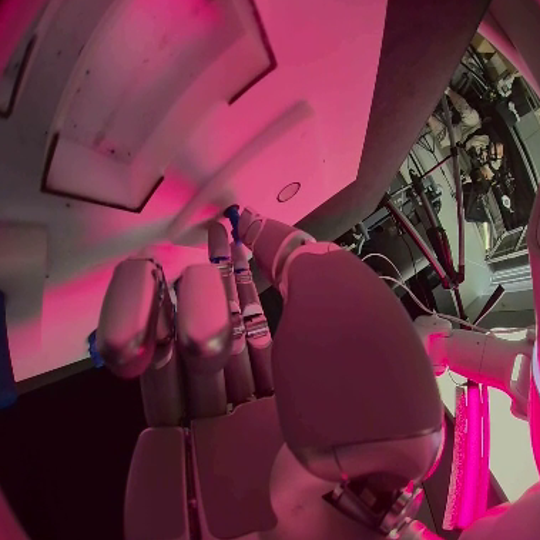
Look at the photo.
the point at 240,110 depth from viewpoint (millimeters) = 75
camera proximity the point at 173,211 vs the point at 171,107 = point at 171,107
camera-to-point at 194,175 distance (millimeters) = 93
